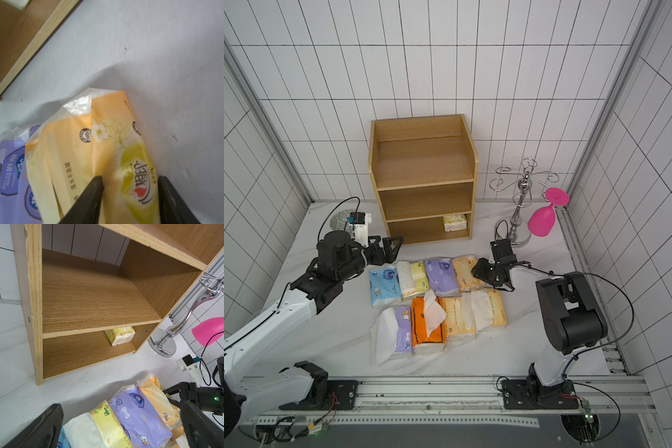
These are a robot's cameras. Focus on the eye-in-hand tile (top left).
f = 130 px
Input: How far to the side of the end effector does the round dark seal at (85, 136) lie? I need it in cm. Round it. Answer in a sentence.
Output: Lining my fingers up with the round dark seal at (85, 136) takes a sideways move of 3 cm to the left.
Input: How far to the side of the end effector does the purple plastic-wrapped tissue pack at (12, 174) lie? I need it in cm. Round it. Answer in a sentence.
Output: Lining my fingers up with the purple plastic-wrapped tissue pack at (12, 174) takes a sideways move of 11 cm to the left.
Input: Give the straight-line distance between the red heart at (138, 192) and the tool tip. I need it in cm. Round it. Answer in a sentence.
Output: The distance from the fingertips to the red heart at (138, 192) is 2 cm.
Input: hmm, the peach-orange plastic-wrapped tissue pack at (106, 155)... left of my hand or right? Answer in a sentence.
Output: Horizontally, the peach-orange plastic-wrapped tissue pack at (106, 155) is offset from the gripper to the left.
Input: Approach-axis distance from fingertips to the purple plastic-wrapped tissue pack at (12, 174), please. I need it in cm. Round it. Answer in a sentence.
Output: Ignoring sideways offset, the purple plastic-wrapped tissue pack at (12, 174) is ahead of the fingertips along the approach axis by 2 cm.
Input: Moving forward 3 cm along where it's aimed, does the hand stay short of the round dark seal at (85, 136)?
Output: no
